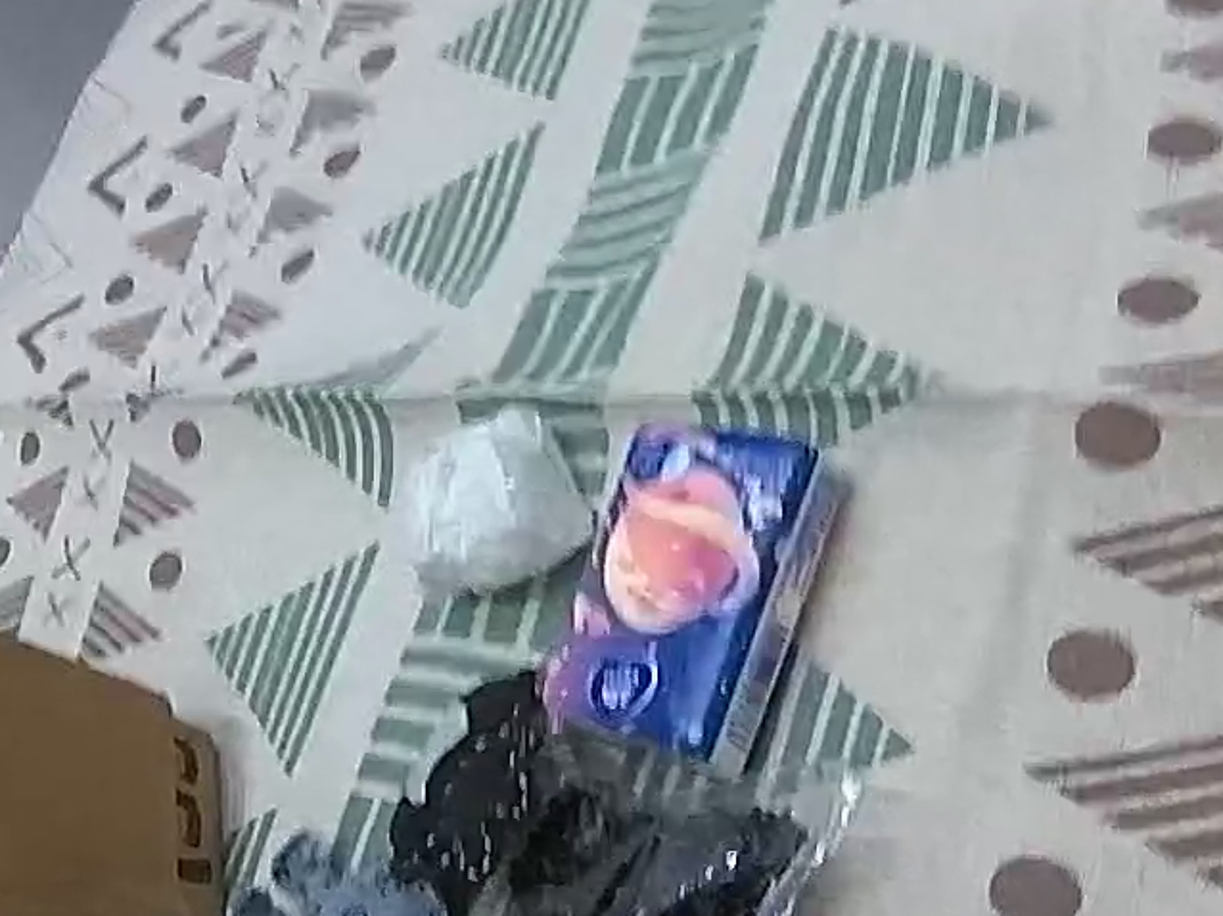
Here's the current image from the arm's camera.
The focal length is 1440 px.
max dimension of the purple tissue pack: 2.7 in
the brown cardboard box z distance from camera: 13.3 in
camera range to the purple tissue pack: 11.7 in
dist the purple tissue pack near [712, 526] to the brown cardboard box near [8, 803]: 7.3 in
